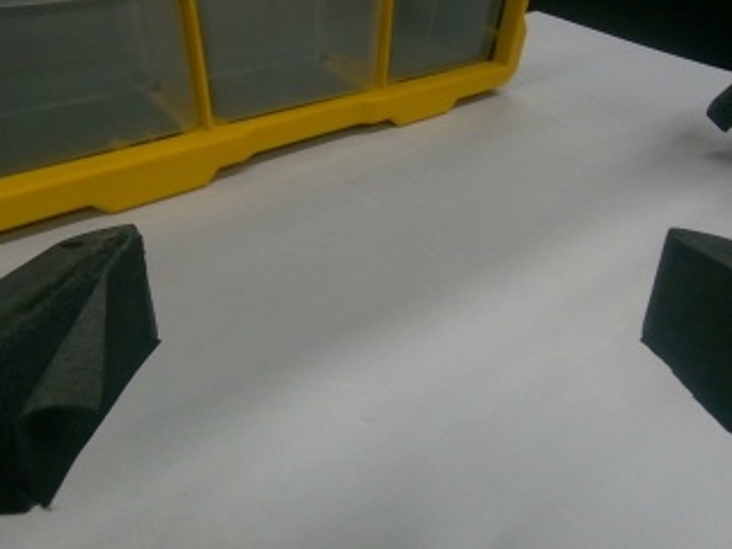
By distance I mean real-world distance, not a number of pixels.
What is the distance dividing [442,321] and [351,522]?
8.9 cm

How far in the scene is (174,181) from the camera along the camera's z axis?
0.258 metres

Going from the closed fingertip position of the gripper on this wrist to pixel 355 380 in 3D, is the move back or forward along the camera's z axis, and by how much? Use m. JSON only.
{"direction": "forward", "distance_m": 0.071}

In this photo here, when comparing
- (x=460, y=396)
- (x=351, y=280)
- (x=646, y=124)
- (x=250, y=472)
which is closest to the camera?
(x=250, y=472)

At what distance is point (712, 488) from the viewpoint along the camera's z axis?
0.505 feet

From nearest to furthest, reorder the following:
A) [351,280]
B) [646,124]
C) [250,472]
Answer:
[250,472] < [351,280] < [646,124]

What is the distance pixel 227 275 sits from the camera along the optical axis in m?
0.218

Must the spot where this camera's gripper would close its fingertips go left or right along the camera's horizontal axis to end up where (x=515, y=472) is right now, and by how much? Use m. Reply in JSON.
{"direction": "right", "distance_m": 0.041}

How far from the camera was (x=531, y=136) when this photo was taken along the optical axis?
0.351 m

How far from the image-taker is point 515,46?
1.245 feet

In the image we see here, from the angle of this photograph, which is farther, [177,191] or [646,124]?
[646,124]

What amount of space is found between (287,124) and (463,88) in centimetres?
15.0

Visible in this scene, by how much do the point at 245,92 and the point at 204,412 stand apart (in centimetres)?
18.0

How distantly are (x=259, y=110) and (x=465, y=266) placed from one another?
0.148 m

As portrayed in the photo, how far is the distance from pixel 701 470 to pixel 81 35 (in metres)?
0.288

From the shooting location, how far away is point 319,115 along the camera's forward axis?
299mm

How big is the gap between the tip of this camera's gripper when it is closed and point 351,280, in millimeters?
114

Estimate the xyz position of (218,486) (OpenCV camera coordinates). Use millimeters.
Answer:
(-44, 62, 147)

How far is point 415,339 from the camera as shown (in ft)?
0.641

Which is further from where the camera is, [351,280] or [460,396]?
[351,280]

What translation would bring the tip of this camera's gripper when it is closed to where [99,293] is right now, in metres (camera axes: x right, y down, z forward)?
(-0.046, 0.007, -0.033)

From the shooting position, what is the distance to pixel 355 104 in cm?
31.2

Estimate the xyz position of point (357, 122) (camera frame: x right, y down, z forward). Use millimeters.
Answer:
(-5, -98, 321)

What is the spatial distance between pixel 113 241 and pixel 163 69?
0.190m

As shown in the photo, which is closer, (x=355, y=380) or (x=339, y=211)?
(x=355, y=380)

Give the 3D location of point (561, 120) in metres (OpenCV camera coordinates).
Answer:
(0.150, -0.118, 0.376)

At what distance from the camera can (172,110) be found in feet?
0.825
